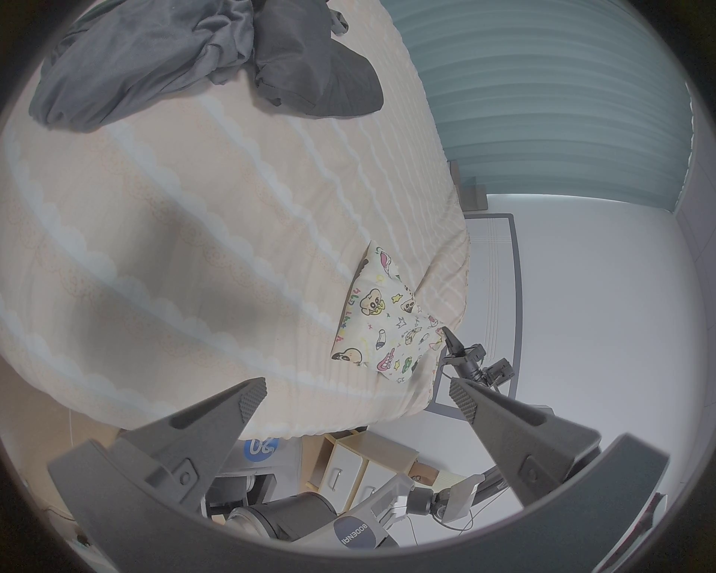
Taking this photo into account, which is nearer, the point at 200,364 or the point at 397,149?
the point at 200,364

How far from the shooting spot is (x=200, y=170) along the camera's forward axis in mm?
113

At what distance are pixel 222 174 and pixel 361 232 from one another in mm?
214

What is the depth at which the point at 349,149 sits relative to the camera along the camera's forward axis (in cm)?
26.5

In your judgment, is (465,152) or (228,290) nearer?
(228,290)

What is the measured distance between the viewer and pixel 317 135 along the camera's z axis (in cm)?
21.0

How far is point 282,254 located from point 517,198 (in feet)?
6.54

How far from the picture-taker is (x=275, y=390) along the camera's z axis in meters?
0.19

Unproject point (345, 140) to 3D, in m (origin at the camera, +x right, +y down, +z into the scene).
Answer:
(-0.019, -0.226, 0.254)

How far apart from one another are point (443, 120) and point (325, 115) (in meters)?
1.47

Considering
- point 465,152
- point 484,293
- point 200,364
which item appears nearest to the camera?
point 200,364

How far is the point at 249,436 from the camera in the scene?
165 mm

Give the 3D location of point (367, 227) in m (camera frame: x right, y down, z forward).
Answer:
(0.016, -0.099, 0.316)

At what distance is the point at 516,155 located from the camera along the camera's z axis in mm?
1050

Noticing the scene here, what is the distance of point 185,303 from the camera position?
0.12m

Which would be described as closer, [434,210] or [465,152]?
[434,210]

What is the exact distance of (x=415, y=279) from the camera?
0.55m

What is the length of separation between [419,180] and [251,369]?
66.4 cm

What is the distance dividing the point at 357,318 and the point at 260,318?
0.13m

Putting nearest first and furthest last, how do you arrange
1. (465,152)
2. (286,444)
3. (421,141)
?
(286,444) < (421,141) < (465,152)

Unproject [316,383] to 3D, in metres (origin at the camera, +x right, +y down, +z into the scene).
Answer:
(-0.054, 0.128, 0.236)

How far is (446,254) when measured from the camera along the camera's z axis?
30.41 inches

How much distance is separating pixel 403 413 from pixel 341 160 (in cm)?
72.4
